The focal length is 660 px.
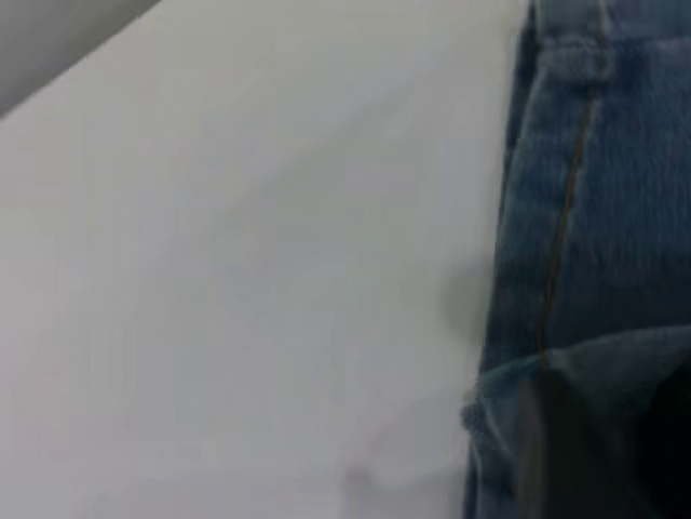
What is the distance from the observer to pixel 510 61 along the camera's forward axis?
16.3 cm

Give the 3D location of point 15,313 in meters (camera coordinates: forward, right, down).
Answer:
(0.203, -0.102, 0.014)

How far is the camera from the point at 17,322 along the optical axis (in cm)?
20.1

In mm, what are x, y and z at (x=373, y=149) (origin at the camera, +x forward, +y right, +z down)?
(171, 5, -30)

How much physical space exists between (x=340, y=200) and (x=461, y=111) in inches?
1.47

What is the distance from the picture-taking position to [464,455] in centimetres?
14.4

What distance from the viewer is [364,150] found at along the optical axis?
172 millimetres

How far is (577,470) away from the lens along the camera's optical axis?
0.300 feet

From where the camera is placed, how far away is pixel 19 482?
18.5cm

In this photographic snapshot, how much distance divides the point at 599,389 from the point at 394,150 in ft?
0.251

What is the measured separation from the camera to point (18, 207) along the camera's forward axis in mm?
213

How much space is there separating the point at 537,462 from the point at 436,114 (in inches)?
3.84

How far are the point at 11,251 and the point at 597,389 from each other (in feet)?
0.579

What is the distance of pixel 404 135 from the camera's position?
169 millimetres

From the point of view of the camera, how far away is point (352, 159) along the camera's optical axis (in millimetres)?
173

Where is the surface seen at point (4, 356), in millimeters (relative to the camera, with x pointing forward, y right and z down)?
(199, -104, 27)
